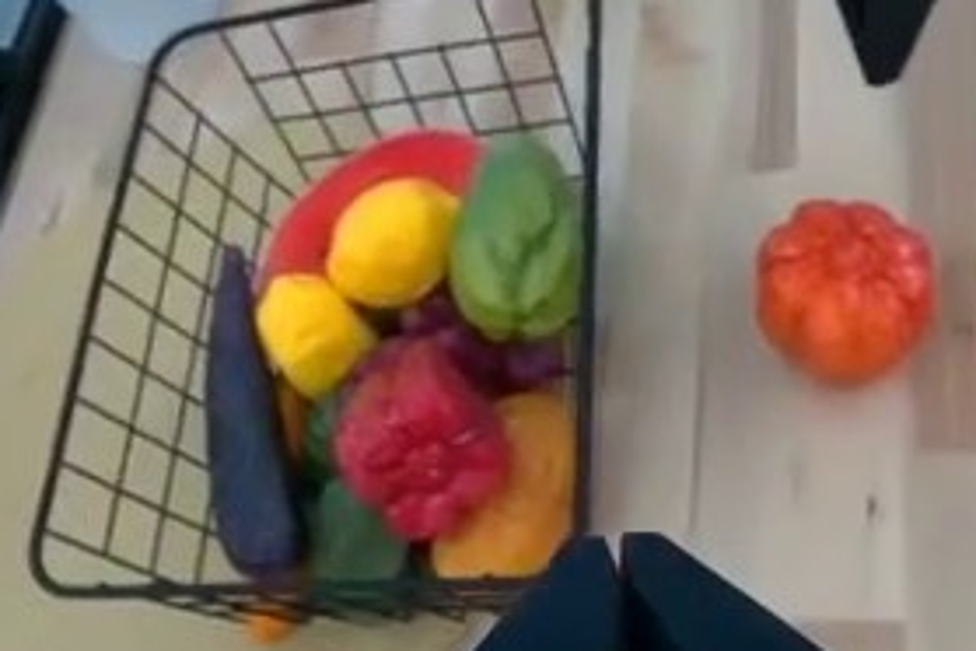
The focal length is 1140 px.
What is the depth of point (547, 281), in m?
0.462
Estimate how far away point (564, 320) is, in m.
0.477
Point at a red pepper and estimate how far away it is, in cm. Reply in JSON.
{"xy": [418, 425], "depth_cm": 43.8}
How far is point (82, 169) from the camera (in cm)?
71.1
